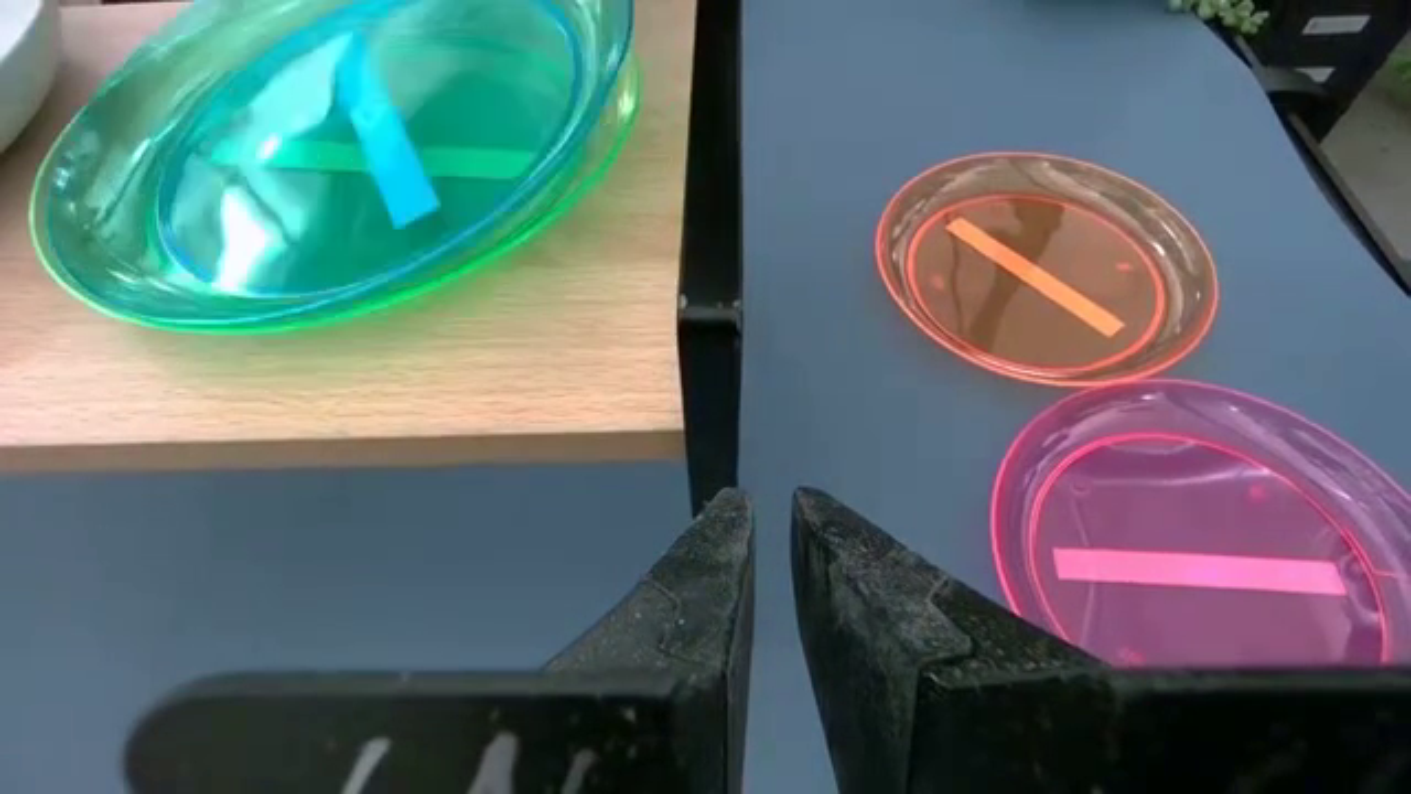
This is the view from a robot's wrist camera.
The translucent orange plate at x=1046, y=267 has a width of 15.6 centimetres.
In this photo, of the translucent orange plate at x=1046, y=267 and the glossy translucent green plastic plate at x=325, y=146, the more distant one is the translucent orange plate.
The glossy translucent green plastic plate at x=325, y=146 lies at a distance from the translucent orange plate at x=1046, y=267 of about 31.2 centimetres.
